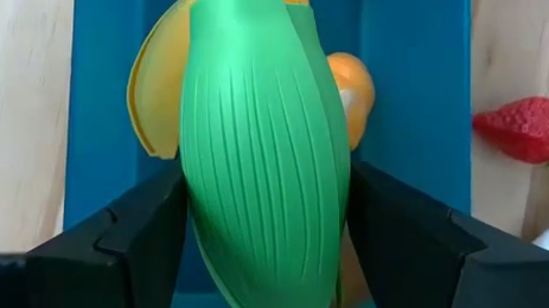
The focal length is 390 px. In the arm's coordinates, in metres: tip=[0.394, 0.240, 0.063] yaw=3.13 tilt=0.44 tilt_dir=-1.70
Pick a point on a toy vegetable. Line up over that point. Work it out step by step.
Toy vegetable: at (265, 151)
Going straight down, the gripper lands at: (272, 179)
Offset right in the image ≈ -0.005 m
Offset up in the image ≈ 0.009 m
Image right, in the arm's axes = (cos(yaw), sin(yaw)) = (cos(3.13), sin(3.13)) = (-1.000, 0.012)
Image up, in the arm's axes = (-sin(yaw), cos(yaw)) = (-0.012, -1.000)
Move = offset right × image right + offset up × image up = -0.005 × (-1.000, 0.012) + 0.009 × (-0.012, -1.000) = (0.005, -0.009) m
Goal = tip + move = (0.394, 0.240) + (0.005, -0.009) = (0.399, 0.231) m
Length of the move = √(0.005² + (-0.009)²) = 0.010 m
Lined up to begin with (within 0.02 m)? 0.010 < 0.02, so yes
